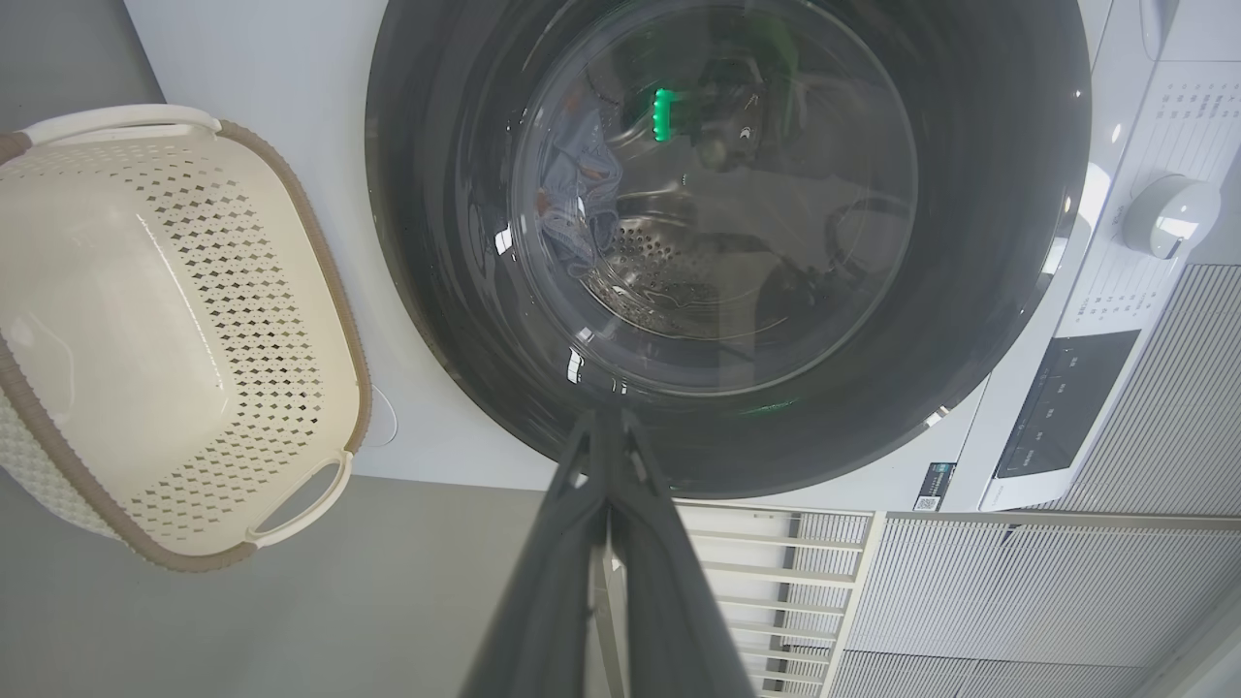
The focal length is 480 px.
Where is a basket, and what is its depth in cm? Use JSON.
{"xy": [187, 386], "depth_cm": 41.7}
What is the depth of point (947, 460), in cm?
40.9
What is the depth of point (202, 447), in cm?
41.2
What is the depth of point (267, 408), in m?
0.45
